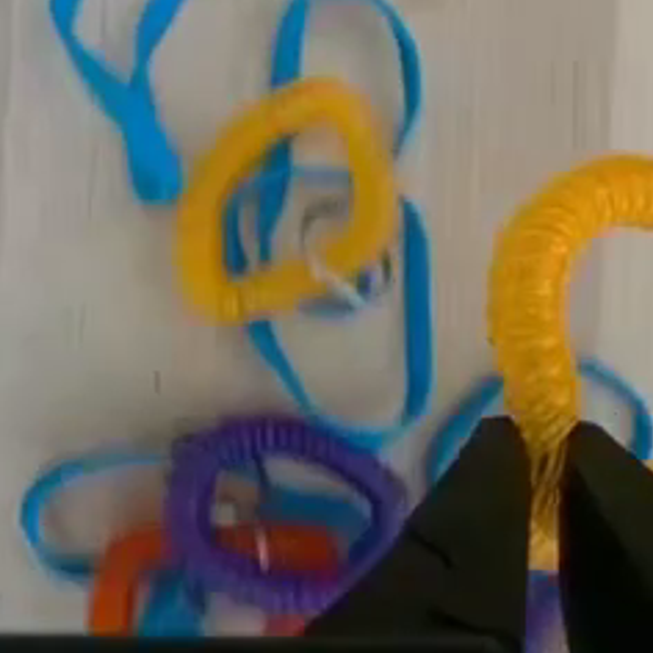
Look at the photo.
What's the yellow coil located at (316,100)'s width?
Probably around 4.9 cm.
